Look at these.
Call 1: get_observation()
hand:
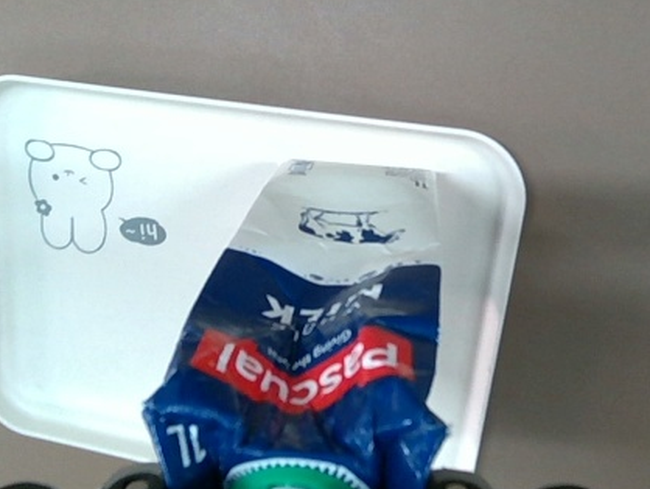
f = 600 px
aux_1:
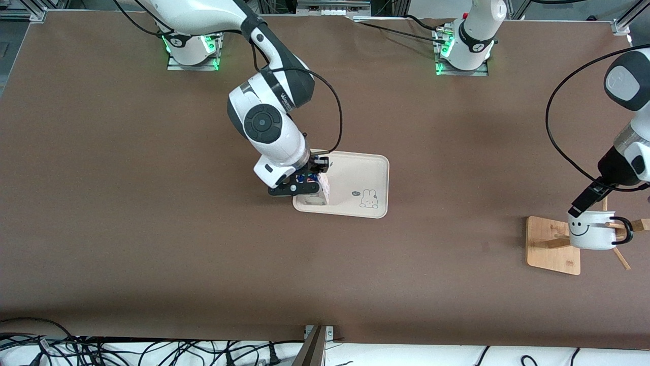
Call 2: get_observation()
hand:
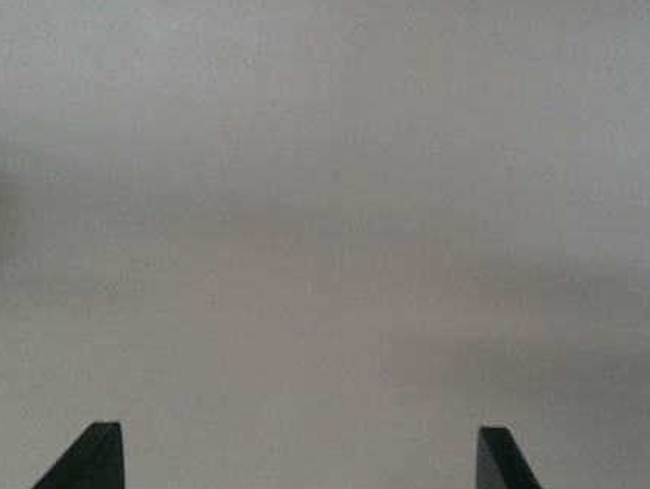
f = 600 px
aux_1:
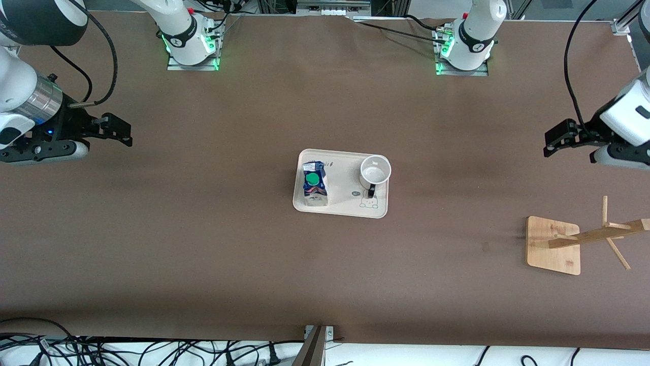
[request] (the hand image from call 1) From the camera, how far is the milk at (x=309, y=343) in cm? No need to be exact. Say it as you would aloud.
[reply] fourteen centimetres
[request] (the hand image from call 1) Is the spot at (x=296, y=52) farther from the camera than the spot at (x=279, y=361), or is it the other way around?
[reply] the spot at (x=296, y=52)
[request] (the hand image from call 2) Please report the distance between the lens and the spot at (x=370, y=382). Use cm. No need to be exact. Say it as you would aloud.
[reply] fifty-seven centimetres
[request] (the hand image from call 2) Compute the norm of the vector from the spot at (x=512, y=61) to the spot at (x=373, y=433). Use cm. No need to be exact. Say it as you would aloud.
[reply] thirty-six centimetres
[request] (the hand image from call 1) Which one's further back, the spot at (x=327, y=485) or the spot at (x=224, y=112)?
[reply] the spot at (x=224, y=112)
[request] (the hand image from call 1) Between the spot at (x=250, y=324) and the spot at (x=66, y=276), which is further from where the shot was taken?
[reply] the spot at (x=66, y=276)
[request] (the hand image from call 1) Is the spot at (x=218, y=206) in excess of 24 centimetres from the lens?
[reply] yep
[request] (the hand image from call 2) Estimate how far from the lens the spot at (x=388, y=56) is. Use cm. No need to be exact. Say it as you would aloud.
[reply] fifty centimetres
